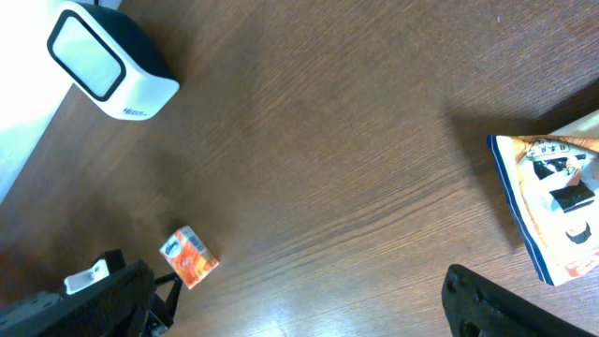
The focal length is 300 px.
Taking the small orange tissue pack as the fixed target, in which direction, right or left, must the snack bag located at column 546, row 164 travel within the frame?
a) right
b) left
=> b
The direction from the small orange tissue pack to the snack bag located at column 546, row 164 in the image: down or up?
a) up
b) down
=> a
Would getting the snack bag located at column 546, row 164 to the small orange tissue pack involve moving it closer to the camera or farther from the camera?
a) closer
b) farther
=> b
